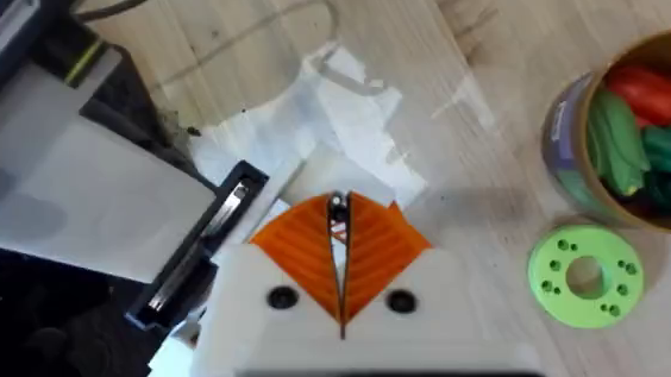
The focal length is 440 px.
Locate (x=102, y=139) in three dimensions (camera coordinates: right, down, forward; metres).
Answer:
(-0.088, -0.019, 0.164)

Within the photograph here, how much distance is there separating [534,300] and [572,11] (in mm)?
263

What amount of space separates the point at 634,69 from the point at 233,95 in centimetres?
34.2

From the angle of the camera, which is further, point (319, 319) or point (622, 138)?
point (622, 138)

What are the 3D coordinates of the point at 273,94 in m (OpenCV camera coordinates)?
(-0.060, -0.091, 0.418)

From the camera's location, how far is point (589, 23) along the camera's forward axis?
0.39 metres

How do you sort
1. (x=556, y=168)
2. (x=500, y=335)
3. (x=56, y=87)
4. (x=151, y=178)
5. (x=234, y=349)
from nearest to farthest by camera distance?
(x=234, y=349), (x=56, y=87), (x=151, y=178), (x=556, y=168), (x=500, y=335)

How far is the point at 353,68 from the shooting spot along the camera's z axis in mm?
410

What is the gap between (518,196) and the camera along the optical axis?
0.40 m

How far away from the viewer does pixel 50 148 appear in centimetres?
15.2

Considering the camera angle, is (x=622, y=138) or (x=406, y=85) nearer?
(x=622, y=138)

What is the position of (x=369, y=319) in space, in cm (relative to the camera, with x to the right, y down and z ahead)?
(1.0, 3.9, 13.0)

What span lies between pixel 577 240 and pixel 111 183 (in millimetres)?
360

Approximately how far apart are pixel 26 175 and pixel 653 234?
45.5 centimetres

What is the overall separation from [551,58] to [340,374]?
383 millimetres

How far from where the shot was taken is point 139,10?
1.415 ft

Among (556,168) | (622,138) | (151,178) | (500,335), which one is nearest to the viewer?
(151,178)

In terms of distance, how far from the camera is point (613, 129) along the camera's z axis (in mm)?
305

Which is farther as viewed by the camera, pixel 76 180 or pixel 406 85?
pixel 406 85

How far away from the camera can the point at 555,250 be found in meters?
0.38

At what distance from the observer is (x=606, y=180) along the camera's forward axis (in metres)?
0.31

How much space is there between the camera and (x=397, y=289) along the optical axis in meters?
0.14

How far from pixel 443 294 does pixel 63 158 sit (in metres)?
0.14
